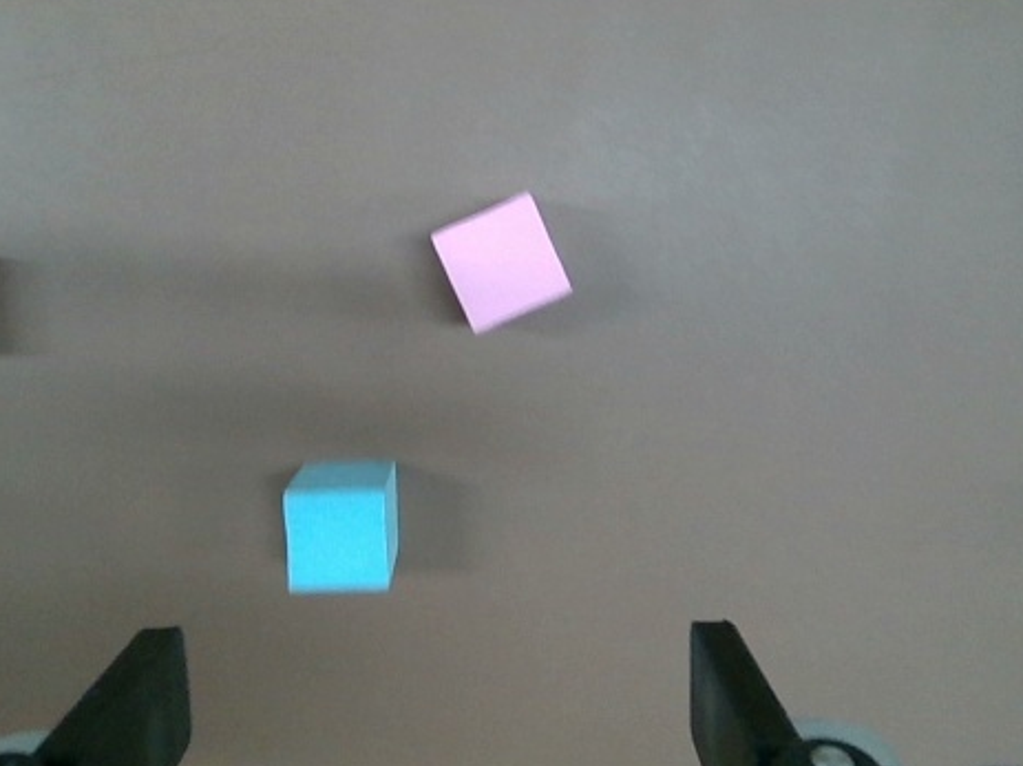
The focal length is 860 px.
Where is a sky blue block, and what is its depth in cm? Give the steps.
Position in the image: (339, 506)
Endpoints: (340, 462), (340, 590)
Apparent size = 590 - 462 = 128 px
Physical size ≈ 7.9 cm
Distance = focal length * physical size / apparent size = 860 * 7.9 / 128 = 53.1 cm
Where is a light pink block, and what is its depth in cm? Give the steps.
Position in the image: (500, 259)
Endpoints: (479, 212), (524, 315)
Apparent size = sqrt((524 - 479)^2 + (315 - 212)^2) = 112 px
Physical size ≈ 6.4 cm
Distance = focal length * physical size / apparent size = 860 * 6.4 / 112 = 49.1 cm
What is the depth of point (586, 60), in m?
0.52
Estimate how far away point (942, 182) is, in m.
0.52
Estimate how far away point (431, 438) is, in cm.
55.1
